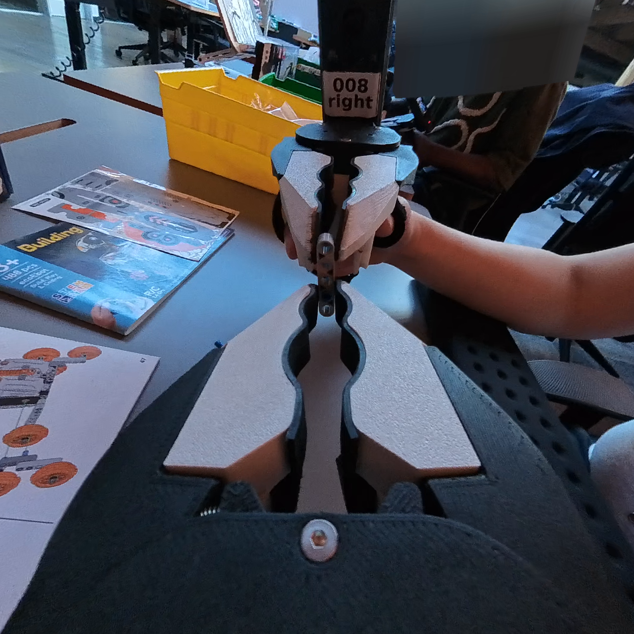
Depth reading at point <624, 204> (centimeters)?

118.8 cm.

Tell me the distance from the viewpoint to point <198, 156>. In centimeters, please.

46.3 cm.

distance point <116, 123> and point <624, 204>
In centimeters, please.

164.3 cm.

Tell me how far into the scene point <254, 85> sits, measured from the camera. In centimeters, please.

55.6 cm.

